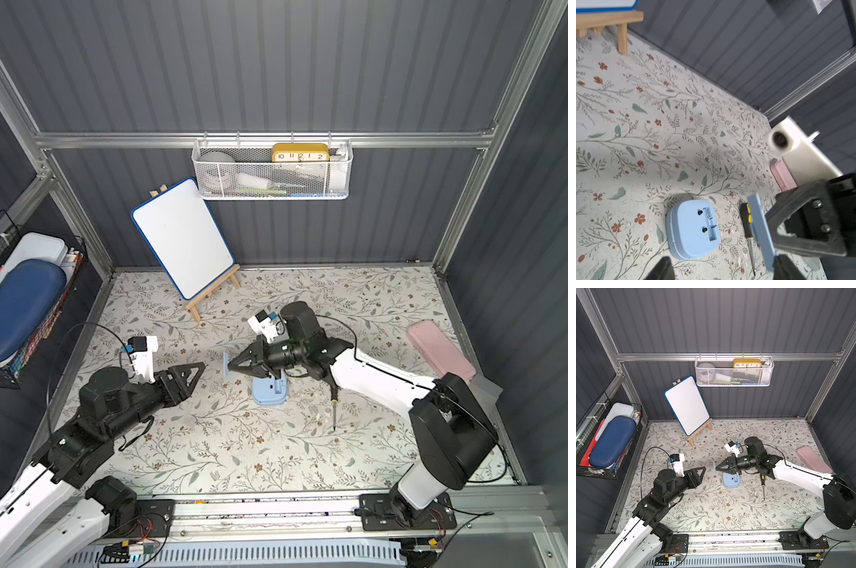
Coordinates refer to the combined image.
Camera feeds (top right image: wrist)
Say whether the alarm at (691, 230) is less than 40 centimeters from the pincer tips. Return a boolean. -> True
